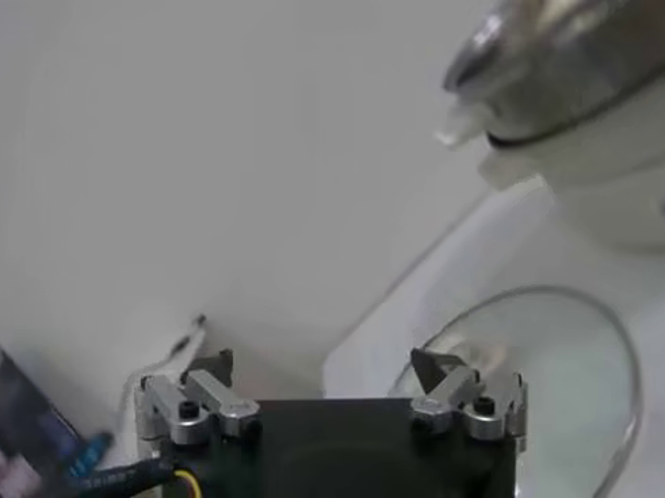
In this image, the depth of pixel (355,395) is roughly 24.2 in.
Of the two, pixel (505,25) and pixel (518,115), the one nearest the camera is pixel (518,115).
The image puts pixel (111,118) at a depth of 26.9 in.
